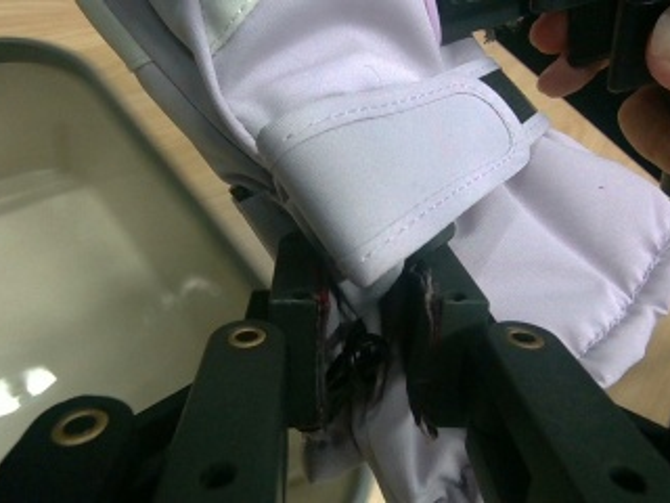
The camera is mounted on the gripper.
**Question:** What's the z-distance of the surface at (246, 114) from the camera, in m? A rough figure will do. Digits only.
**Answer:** 0.10

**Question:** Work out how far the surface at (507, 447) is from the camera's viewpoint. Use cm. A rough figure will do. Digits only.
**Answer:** 7

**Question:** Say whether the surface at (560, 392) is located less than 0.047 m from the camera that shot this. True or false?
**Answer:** False.

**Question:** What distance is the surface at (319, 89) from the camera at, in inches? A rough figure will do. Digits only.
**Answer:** 4

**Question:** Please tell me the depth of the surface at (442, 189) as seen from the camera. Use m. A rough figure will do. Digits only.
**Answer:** 0.09

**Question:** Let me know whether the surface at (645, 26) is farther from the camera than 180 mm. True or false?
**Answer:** False.

